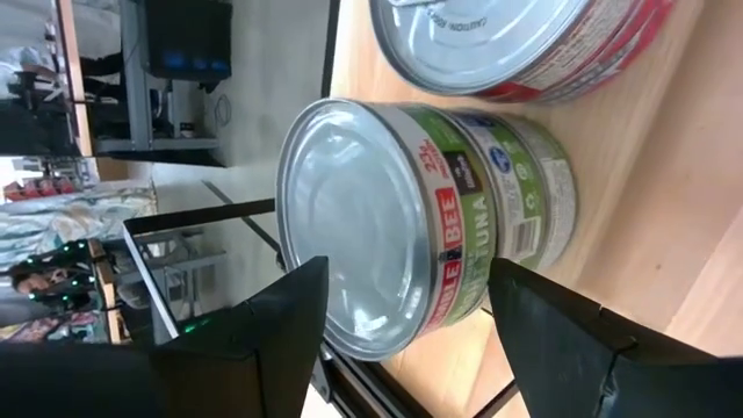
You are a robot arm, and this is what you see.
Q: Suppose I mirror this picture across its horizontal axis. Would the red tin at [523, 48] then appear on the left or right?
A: right
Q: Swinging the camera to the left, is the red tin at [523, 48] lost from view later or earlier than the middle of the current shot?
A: earlier
